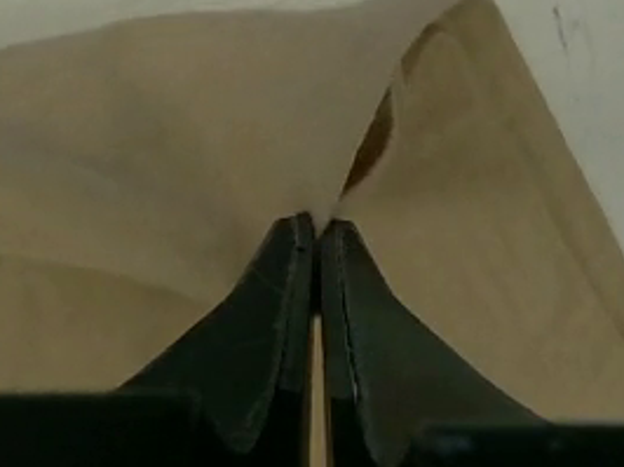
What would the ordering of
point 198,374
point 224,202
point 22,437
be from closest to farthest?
point 22,437
point 198,374
point 224,202

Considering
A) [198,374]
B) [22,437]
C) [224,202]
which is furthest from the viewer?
[224,202]

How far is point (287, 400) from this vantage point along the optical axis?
0.270 feet

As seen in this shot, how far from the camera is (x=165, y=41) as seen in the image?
23.3 cm

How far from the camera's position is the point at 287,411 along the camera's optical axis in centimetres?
7.6

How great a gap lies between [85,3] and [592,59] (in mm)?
134

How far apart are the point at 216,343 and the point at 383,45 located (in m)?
0.15

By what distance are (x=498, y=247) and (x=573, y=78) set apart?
0.05m

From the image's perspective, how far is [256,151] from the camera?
0.23 m

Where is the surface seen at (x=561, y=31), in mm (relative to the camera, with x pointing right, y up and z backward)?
(66, 53, -240)

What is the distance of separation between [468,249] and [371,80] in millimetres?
52

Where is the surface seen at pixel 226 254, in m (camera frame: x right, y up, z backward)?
(-0.021, -0.005, -0.231)

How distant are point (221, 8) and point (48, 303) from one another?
3.49 inches

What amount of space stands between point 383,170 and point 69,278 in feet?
0.28

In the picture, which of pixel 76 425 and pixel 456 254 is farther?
pixel 456 254

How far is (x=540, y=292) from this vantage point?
0.812ft

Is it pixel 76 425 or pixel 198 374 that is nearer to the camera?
pixel 76 425

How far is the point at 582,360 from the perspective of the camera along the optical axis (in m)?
0.25

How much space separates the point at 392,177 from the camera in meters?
0.24

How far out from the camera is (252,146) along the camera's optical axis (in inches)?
9.03

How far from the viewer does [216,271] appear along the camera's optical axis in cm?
23.1

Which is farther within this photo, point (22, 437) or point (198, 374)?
point (198, 374)

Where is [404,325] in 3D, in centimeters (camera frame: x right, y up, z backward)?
(1.0, -1.0, -10.0)
